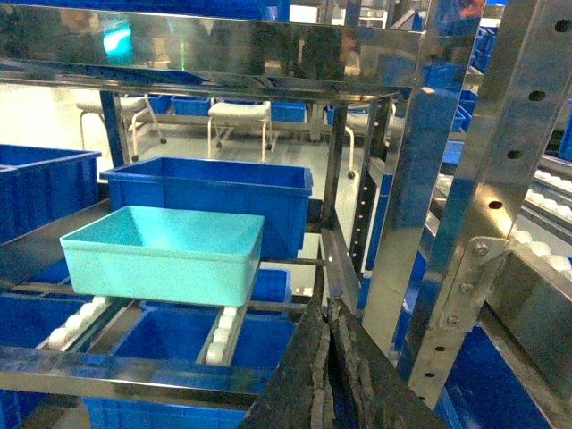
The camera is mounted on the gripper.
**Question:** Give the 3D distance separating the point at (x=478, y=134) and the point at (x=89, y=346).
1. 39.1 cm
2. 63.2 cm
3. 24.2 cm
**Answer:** 2

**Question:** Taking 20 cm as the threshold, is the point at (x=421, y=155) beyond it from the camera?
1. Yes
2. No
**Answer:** 1

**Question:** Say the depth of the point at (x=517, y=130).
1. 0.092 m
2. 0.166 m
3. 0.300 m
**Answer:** 3

